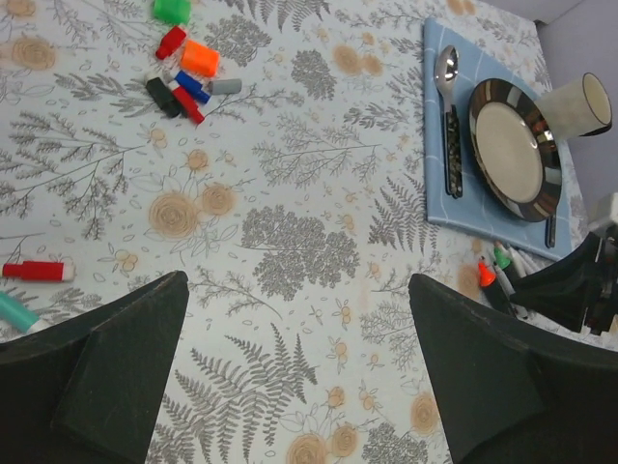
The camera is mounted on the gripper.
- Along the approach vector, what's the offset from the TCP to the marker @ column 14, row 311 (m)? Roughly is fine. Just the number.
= 0.03
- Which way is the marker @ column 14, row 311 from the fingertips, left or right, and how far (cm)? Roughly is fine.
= left 18
